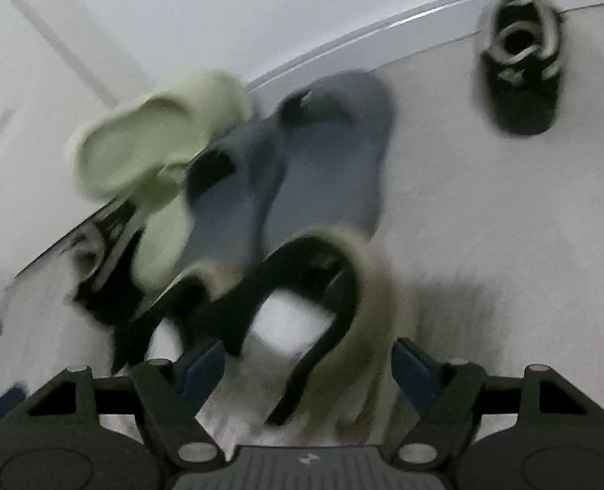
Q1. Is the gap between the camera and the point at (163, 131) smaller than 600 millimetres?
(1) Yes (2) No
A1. (1) Yes

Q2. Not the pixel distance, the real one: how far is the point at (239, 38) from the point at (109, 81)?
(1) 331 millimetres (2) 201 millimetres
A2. (2) 201 millimetres

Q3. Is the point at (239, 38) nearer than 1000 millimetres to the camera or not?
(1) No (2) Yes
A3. (2) Yes

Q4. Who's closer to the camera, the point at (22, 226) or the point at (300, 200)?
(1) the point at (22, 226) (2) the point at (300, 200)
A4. (2) the point at (300, 200)

